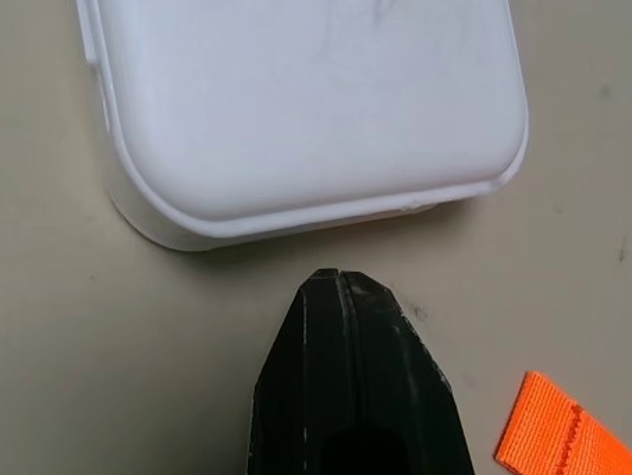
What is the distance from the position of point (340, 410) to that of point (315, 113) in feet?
0.165

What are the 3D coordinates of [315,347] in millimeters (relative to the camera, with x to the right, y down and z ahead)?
(0, 18, 89)

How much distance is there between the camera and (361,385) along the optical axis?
0.082m

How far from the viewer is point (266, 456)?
0.259 ft

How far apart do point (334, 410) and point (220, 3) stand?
0.072 m

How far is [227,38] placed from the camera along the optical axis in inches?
3.77

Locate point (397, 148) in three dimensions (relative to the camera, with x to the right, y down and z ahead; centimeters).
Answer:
(1.5, -1.6, 10.2)

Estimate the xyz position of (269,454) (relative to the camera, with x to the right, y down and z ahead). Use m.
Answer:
(-0.007, 0.032, 0.079)

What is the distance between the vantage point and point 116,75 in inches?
3.76

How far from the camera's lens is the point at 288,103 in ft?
0.314

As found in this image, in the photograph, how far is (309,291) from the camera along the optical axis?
0.335 ft

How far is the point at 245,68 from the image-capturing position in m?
0.095

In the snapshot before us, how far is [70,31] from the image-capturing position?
0.106 metres

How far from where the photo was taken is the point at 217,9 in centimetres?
9.7
